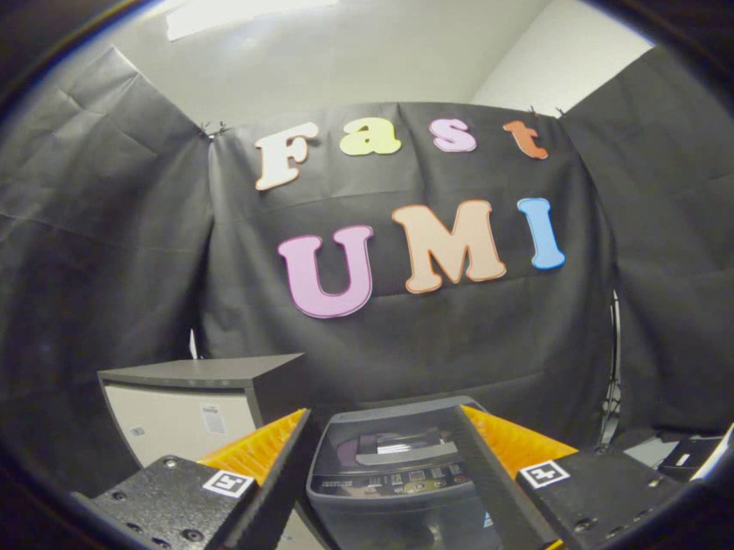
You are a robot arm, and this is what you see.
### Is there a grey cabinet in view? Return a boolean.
True

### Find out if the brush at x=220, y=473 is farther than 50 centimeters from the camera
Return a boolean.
I can't answer that: there isn't a brush in the photo.

